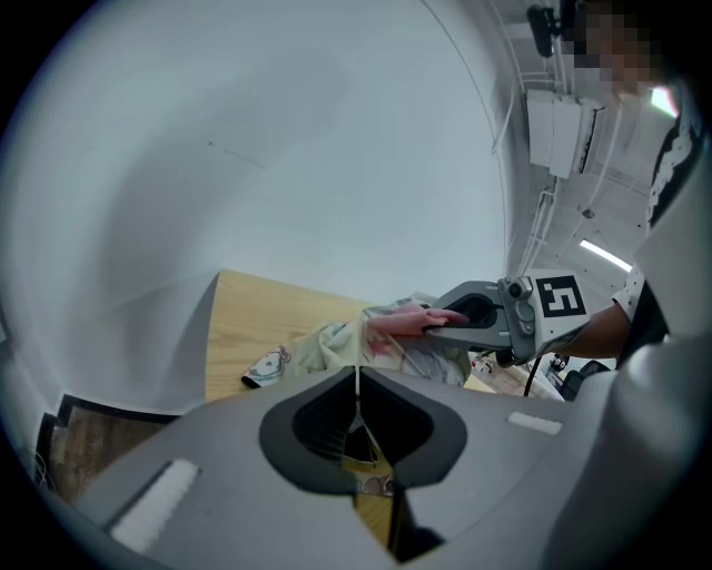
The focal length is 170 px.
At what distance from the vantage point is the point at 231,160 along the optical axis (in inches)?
9.81

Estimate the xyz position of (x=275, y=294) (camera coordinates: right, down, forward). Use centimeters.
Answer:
(-18.5, 2.5, 35.4)

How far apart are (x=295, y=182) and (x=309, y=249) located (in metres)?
0.179

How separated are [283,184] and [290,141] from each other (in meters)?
0.101

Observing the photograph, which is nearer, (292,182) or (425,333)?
(425,333)

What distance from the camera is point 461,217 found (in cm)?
88.0

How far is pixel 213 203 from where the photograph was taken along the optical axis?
0.263m

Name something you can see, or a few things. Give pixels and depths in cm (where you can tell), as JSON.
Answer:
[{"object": "umbrella", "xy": [328, 345]}, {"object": "cloth", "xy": [402, 324], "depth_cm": 19.7}]

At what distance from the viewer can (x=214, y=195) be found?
10.18 inches

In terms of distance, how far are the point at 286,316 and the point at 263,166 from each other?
0.325 meters

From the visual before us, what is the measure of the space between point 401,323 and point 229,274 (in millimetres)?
368

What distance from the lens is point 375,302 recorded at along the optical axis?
28.30 inches

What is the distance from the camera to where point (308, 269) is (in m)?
0.471

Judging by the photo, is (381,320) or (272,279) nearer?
(381,320)

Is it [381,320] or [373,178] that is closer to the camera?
[381,320]

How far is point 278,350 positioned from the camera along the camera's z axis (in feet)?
0.618

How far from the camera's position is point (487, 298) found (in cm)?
18.2

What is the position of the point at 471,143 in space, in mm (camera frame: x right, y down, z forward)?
(628, -778, 659)
